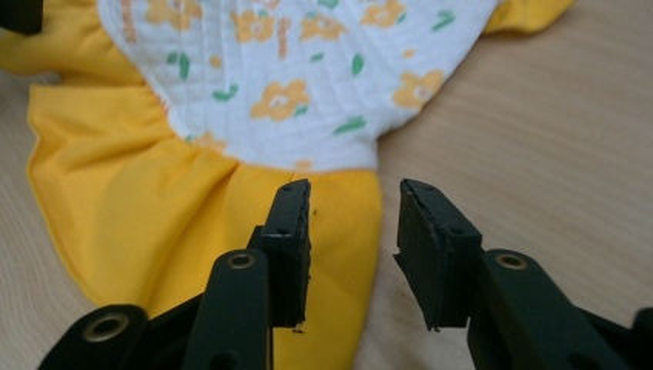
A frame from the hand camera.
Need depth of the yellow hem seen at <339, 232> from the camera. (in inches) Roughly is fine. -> Roughly 4 in
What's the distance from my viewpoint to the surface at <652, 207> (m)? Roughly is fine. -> Roughly 0.13 m
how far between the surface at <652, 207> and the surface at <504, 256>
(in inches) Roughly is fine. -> Roughly 4 in
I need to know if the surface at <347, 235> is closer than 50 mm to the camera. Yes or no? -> No
